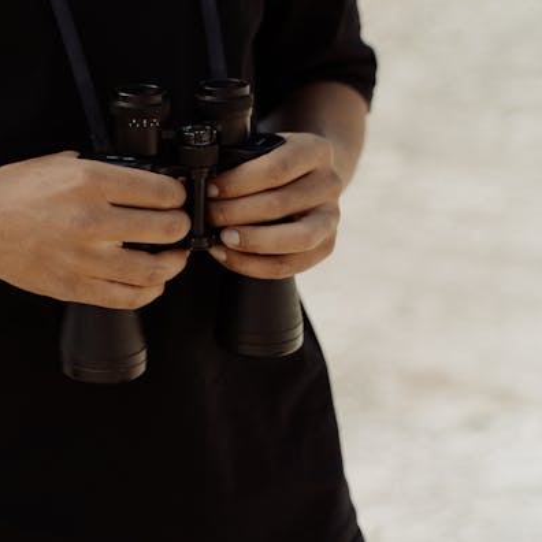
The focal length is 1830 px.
Report the depth value at the black binoculars @ (197, 164). [centimeters] Leave out the unit.
Answer: 117.1
